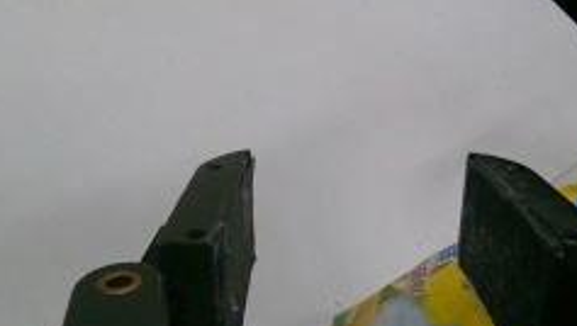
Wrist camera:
Q: Taking 10cm as the threshold, is point (35, 208) beyond it from the camera?
A: Yes
Q: Estimate the real-world distance between point (310, 188) and point (568, 222).
A: 22cm
Q: Point (400, 71) is how far from the camera?
A: 40cm
Q: Point (568, 222) is it farther from camera than point (217, 76)?
A: No
Q: How far is point (115, 49) from where the picture was taken?
A: 30cm
